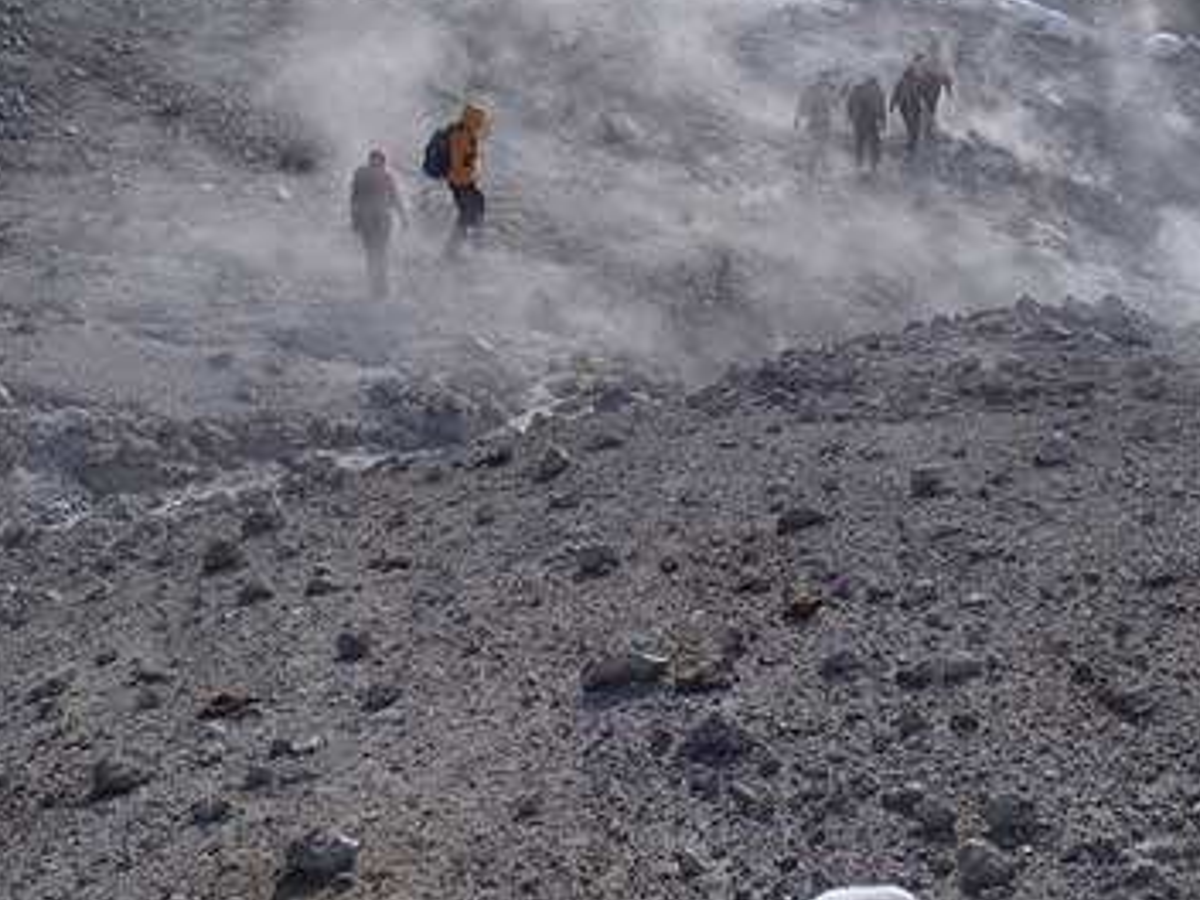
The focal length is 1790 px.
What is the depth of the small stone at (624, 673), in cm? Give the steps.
Edges: (581, 676), (667, 670)
True span ≈ 30.9 cm
Apparent span = sqrt((667 - 581)^2 + (676 - 670)^2) = 86 px
Distance = focal length * true span / apparent span = 1790 * 30.9 / 86 = 643.2 cm
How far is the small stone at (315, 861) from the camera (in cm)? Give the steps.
Edges: (282, 858), (359, 858)
True span ≈ 22.8 cm
Apparent span = 359 - 282 = 77 px
Distance = focal length * true span / apparent span = 1790 * 22.8 / 77 = 530.0 cm
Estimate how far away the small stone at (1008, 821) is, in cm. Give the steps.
Edges: (981, 821), (1041, 821)
True span ≈ 17.4 cm
Apparent span = 1041 - 981 = 60 px
Distance = focal length * true span / apparent span = 1790 * 17.4 / 60 = 519.1 cm
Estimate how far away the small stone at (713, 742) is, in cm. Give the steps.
Edges: (680, 745), (755, 745)
True span ≈ 24.4 cm
Apparent span = 755 - 680 = 75 px
Distance = focal length * true span / apparent span = 1790 * 24.4 / 75 = 582.3 cm
